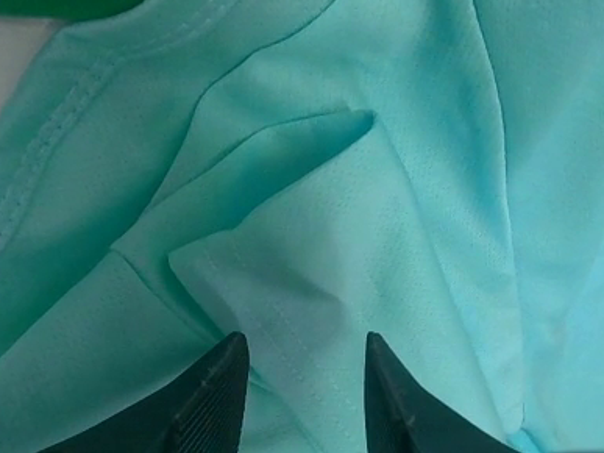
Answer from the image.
[request] Is the teal cloth at (369, 121) less than 7.1 cm away from the gripper tips or not? Answer in JSON.
[reply] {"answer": true}
